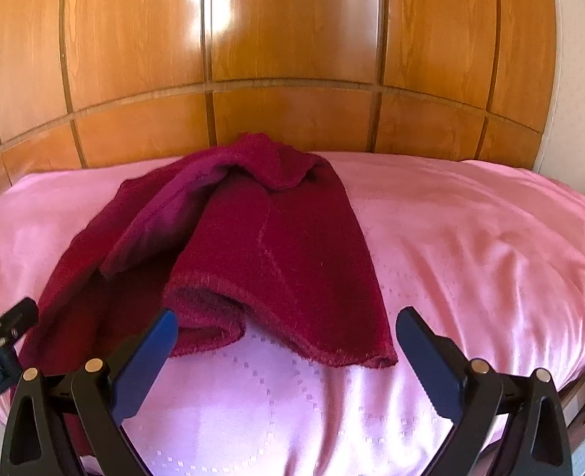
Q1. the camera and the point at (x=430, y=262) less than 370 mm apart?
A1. yes

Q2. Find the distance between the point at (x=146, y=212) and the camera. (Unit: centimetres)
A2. Approximately 18.9 cm.

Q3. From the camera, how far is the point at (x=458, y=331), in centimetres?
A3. 18.9 cm or so.

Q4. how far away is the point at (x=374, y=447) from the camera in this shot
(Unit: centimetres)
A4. Somewhere near 12.0 cm.

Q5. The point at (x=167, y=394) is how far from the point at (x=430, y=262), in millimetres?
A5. The distance is about 266 mm.

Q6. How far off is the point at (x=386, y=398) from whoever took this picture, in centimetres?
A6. Roughly 14.2 cm from the viewpoint.

